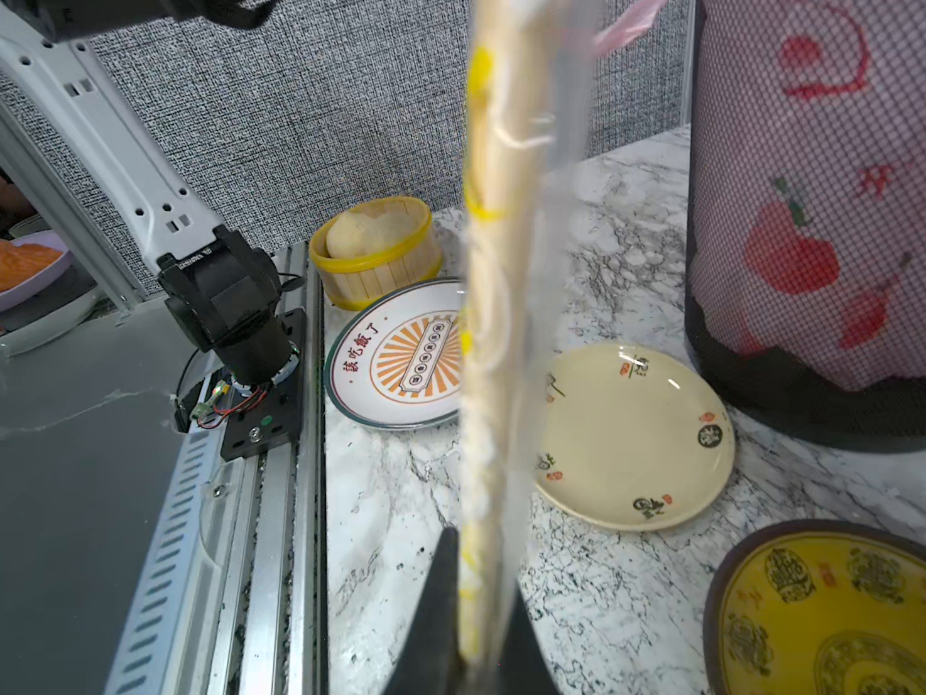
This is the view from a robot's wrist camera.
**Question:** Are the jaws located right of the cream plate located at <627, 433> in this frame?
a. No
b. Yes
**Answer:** a

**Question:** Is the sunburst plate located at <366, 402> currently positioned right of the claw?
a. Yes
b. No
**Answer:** b

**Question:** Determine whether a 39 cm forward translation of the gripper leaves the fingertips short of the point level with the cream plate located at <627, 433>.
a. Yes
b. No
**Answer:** b

